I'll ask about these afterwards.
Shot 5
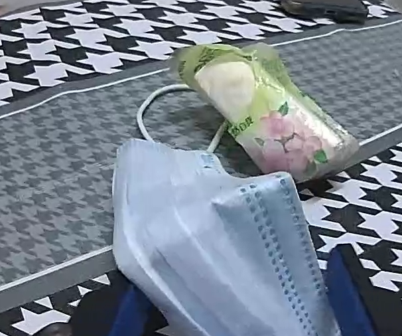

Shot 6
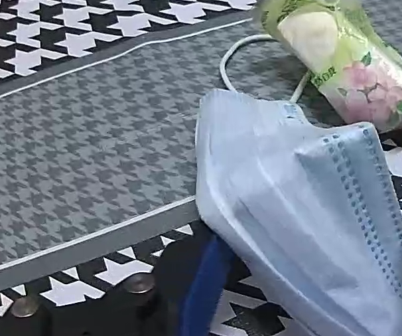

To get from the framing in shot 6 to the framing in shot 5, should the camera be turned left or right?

right

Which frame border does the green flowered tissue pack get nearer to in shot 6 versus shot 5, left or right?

right

